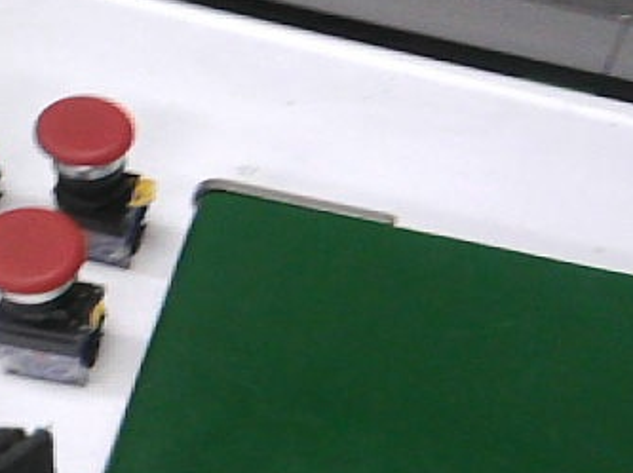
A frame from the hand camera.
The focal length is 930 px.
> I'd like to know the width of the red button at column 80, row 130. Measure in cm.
Approx. 3.6 centimetres
